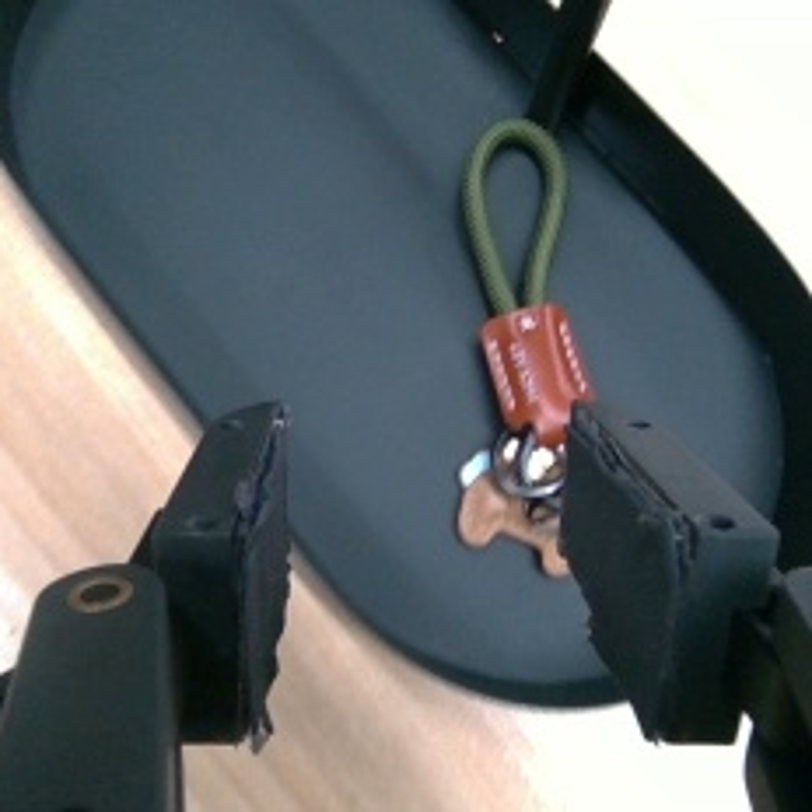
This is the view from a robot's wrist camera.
Query: If the brown leather tag at pixel 530,355 slid sideways at a constant speed, which way, left or right, would get it out of the photo later?
(A) left
(B) right
Result: A
Query: For someone behind the camera facing the same way, is the brown leather tag at pixel 530,355 on their left-hand side?
(A) no
(B) yes
Result: A
